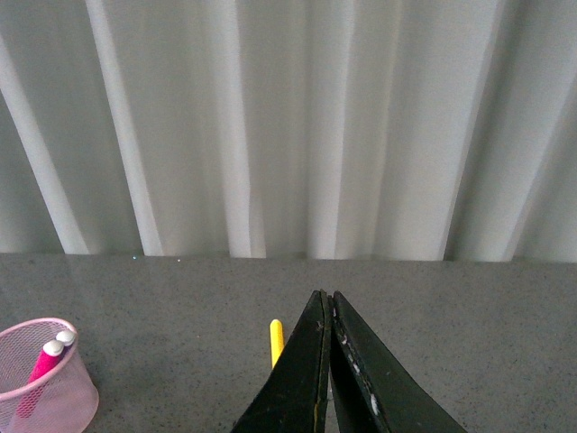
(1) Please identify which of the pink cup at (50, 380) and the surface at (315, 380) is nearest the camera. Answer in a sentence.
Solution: The surface at (315, 380) is closer to the camera.
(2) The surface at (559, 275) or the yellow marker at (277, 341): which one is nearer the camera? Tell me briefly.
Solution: Going with the yellow marker at (277, 341).
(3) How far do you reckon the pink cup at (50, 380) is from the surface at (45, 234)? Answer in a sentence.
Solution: They're about 44.3cm apart.
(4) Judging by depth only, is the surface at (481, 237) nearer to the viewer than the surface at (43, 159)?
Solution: no
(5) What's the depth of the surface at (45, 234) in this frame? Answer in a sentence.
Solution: It's roughly 66.1cm from the lens.
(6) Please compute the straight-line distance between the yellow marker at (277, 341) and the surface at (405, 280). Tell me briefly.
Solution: Around 24.8cm.
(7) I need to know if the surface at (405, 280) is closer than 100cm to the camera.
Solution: yes
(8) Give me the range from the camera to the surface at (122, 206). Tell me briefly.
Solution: 64.8cm or so.
